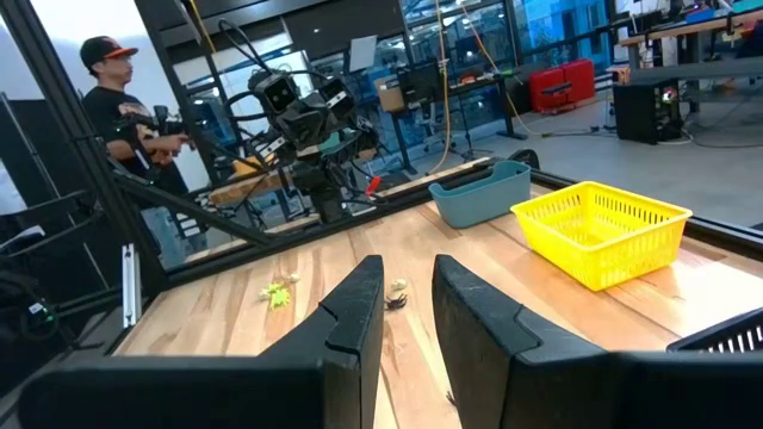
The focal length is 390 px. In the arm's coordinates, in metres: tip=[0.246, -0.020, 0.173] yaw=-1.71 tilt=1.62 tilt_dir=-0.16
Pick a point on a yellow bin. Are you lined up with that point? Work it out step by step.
Yellow bin: pixel (581, 227)
Going straight down, the gripper lands: below the picture
Error right in the picture ~ 0.205 m
Error up in the picture ~ 0.360 m
Picture right, in the arm's axes = (cos(yaw), sin(yaw)) = (cos(-1.71), sin(-1.71)) = (-0.139, -0.990)
Picture up, in the arm's axes = (-sin(yaw), cos(yaw)) = (0.990, -0.139)
Move = error right * picture right + error up * picture up = 0.205 * (-0.139, -0.990) + 0.360 * (0.990, -0.139) = (0.328, -0.253) m
Goal = tip + move = (0.246, -0.020) + (0.328, -0.253) = (0.574, -0.273) m
Distance to move = sqrt(0.328**2 + (-0.253)**2) = 0.414 m
Lined up (within 0.02 m)? 0.414 >= 0.02, so no
